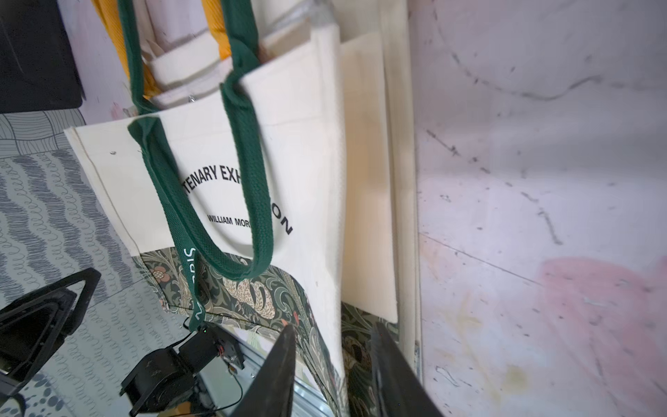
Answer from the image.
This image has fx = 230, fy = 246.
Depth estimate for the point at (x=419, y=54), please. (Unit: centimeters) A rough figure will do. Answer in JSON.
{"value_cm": 12}
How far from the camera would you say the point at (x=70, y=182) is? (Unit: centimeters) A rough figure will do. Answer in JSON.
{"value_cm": 55}
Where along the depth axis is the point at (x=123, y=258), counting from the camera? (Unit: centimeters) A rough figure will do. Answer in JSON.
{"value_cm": 63}
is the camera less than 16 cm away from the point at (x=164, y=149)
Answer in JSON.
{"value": false}
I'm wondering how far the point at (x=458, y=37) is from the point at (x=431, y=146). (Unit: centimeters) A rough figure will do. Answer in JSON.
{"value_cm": 5}
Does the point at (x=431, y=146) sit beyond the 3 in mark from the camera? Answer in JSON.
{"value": true}
